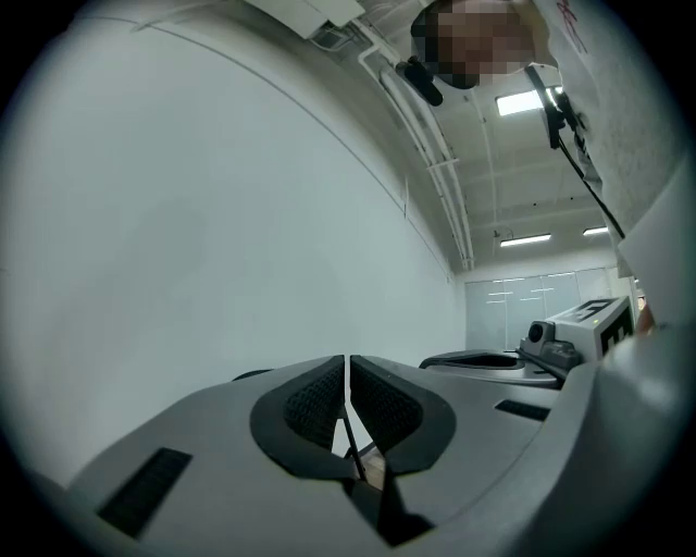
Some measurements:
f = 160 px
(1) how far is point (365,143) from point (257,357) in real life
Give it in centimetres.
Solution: The distance is about 169.0 centimetres.
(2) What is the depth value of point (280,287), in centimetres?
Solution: Roughly 56.1 centimetres.
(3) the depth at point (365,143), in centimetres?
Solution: Roughly 121.1 centimetres.
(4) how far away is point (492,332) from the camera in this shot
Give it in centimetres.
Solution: The depth is 326.4 centimetres.
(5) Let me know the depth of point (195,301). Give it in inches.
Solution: It's roughly 13.8 inches from the lens.
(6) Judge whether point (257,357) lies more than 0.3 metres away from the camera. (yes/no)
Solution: yes
